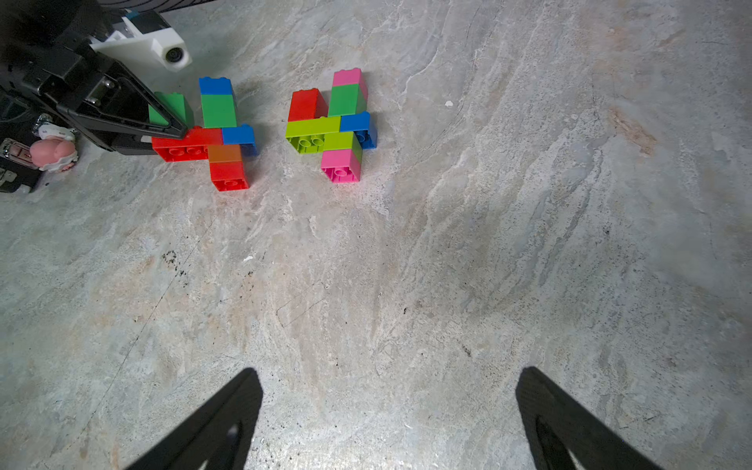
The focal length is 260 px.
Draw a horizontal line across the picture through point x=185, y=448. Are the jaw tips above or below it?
above
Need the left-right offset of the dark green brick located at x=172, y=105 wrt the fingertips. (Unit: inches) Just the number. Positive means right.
-9.2
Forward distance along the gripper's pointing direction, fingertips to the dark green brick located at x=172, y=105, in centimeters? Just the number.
25.3
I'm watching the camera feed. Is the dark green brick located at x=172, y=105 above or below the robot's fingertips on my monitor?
above
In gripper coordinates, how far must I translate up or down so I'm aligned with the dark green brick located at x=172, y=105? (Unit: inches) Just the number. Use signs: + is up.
2.9
